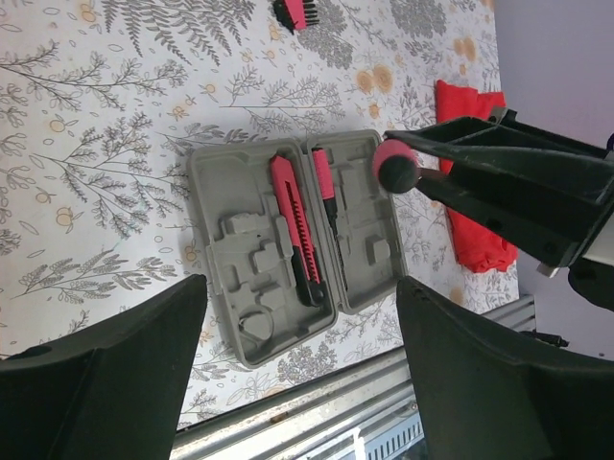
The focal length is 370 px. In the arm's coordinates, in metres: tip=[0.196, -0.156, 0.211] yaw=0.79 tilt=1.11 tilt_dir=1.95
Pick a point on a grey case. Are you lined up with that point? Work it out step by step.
Grey case: at (247, 246)
Spot straight below the gripper: (149, 273)
Error right in the picture ≈ 0.086 m
Error up in the picture ≈ 0.024 m
Picture right, in the arm's axes = (cos(yaw), sin(yaw)) = (cos(0.79), sin(0.79)) = (0.704, 0.710)
Picture up, in the arm's axes = (-sin(yaw), cos(yaw)) = (-0.710, 0.704)
Move = error right * picture right + error up * picture up = 0.086 * (0.704, 0.710) + 0.024 * (-0.710, 0.704) = (0.044, 0.078) m
Goal = tip + move = (0.196, -0.156) + (0.044, 0.078) = (0.240, -0.078) m
Distance to move = sqrt(0.044^2 + 0.078^2) = 0.090 m
Lined up (within 0.02 m)? 0.090 >= 0.02, so no
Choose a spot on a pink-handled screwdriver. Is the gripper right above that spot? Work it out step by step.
Pink-handled screwdriver: at (322, 168)
Spot straight below the gripper: (149, 273)
Error right in the picture ≈ 0.165 m
Error up in the picture ≈ 0.112 m
Picture right, in the arm's axes = (cos(yaw), sin(yaw)) = (cos(0.79), sin(0.79)) = (0.704, 0.710)
Picture up, in the arm's axes = (-sin(yaw), cos(yaw)) = (-0.710, 0.704)
Move = error right * picture right + error up * picture up = 0.165 * (0.704, 0.710) + 0.112 * (-0.710, 0.704) = (0.037, 0.196) m
Goal = tip + move = (0.196, -0.156) + (0.037, 0.196) = (0.233, 0.040) m
Distance to move = sqrt(0.037^2 + 0.196^2) = 0.199 m
Lined up (within 0.02 m)? 0.199 >= 0.02, so no
